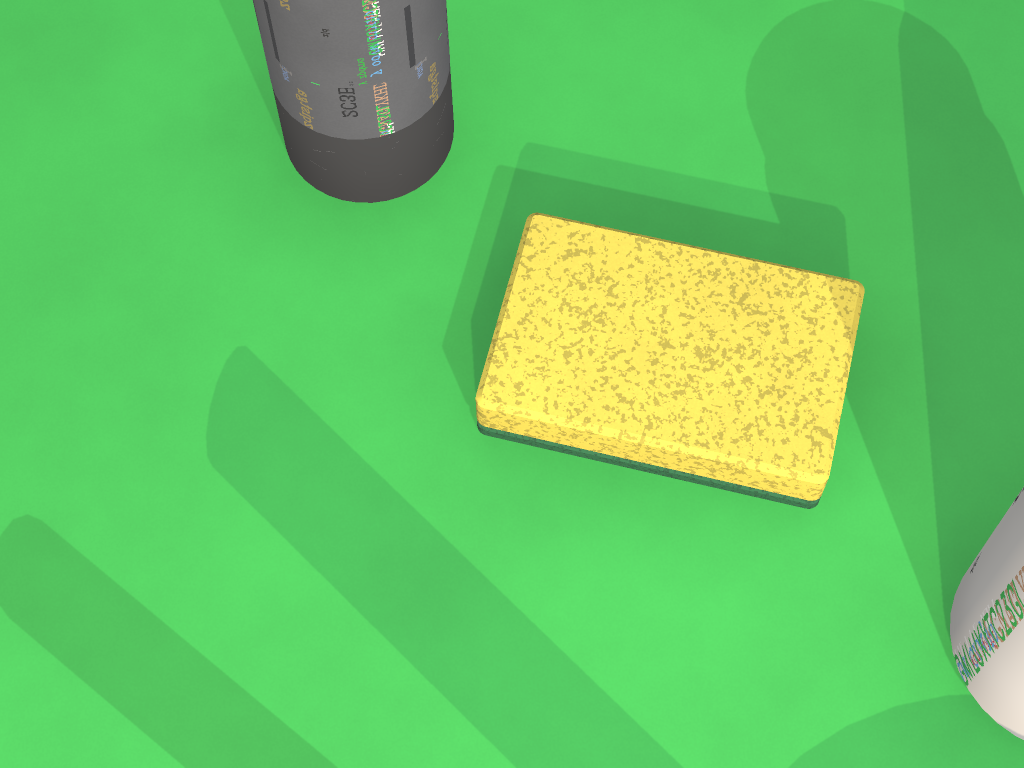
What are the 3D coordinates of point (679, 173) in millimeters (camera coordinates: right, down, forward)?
(58, -73, 623)

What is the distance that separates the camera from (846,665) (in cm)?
54.7

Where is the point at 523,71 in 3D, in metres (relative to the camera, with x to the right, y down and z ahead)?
(0.004, -0.112, 0.642)

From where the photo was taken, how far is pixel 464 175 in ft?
2.045

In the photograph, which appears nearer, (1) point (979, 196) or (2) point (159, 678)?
(2) point (159, 678)

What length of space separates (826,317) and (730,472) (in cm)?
6.0

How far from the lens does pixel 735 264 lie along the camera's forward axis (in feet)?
1.902

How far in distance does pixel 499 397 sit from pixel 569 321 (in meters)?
0.035

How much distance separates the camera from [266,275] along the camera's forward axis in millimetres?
607

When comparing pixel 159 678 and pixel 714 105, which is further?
pixel 714 105

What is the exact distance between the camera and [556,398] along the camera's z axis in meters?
0.560

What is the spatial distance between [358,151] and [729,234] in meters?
0.130

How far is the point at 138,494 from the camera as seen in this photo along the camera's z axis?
0.573 meters

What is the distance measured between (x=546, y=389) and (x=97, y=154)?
18.9cm

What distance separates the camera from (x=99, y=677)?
548 mm

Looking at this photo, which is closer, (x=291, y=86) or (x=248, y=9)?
(x=291, y=86)

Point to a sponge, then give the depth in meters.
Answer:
(671, 360), 0.565 meters

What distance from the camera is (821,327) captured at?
22.43 inches
